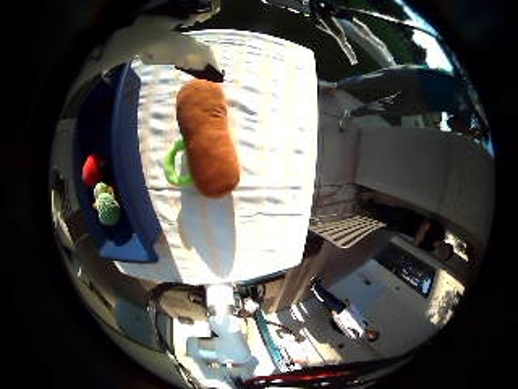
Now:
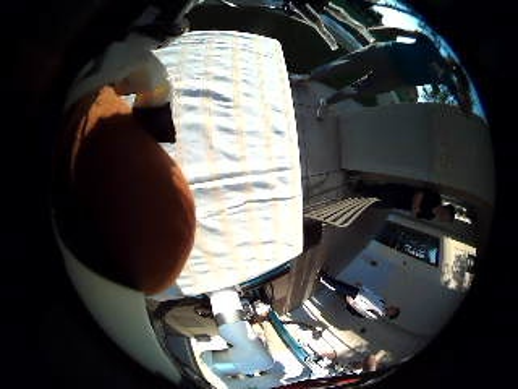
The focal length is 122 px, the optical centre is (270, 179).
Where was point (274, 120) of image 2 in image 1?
[297, 140]
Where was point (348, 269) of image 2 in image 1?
[342, 283]
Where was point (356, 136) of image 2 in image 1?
[375, 154]
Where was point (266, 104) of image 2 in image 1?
[291, 122]
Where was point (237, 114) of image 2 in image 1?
[260, 129]
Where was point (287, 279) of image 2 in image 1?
[280, 282]
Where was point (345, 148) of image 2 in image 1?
[362, 163]
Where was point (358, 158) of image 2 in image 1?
[373, 175]
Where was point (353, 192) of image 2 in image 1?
[362, 208]
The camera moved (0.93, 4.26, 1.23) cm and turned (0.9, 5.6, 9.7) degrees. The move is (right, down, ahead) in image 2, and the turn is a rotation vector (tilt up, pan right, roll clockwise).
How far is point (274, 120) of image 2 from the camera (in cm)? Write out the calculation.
Match in image 1: (297, 140)
Lens distortion: small
Corrected for the turn = (297, 140) rotated by (-0.9, -5.6, -9.7) degrees = (278, 140)
Shift in y = 140 - 120 = 20 px
Pixels from centre = 140 - 179 = -39 px
Depth = (focal length · move down - pixels from centre · move ahead) / shift = (122 · 4.26 - (-39) · 1.23) / 20 = (519.72 - (-47.97)) / 20 = 567.69 / 20 = 28.4 cm
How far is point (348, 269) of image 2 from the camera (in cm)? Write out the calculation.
Match in image 1: (342, 283)
Lens distortion: too large to triangulate
Depth by eye ≈ 254.1 cm
